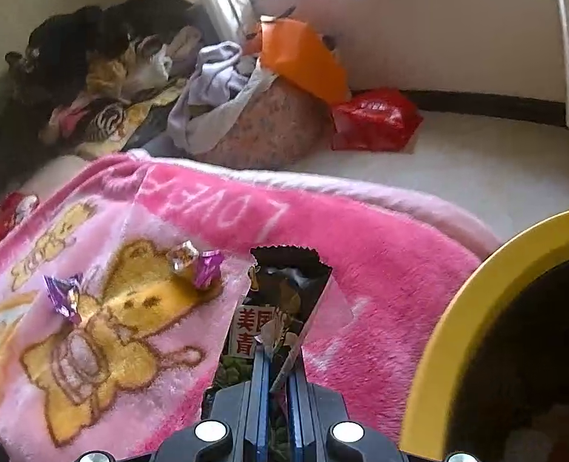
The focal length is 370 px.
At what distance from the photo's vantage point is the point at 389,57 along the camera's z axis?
54.80 inches

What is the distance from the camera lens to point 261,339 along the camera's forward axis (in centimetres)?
11.7

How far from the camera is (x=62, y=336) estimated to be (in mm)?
318

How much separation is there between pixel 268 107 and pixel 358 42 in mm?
504

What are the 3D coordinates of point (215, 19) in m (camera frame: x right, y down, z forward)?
(-0.328, -1.047, 1.594)

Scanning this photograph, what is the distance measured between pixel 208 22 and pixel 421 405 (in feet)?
6.297

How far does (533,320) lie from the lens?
0.174 m

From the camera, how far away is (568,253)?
170 mm

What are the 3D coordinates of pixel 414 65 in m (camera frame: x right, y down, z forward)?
(0.523, -0.681, 1.347)

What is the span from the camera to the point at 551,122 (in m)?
1.083

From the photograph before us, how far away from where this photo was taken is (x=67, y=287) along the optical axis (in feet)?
1.124

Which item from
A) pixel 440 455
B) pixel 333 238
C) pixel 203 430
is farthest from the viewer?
pixel 333 238

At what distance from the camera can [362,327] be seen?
0.680 ft

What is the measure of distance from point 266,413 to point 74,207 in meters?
0.686

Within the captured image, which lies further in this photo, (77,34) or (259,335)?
(77,34)

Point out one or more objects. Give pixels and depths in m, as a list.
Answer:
- purple wrapper (65, 296): 0.334 m
- red bag (375, 120): 1.334 m
- silver-purple wrapper (196, 262): 0.294 m
- orange bag (305, 56): 1.348 m
- dark snack packet (284, 293): 0.120 m

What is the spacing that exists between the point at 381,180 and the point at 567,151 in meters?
0.671

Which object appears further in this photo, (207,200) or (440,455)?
(207,200)
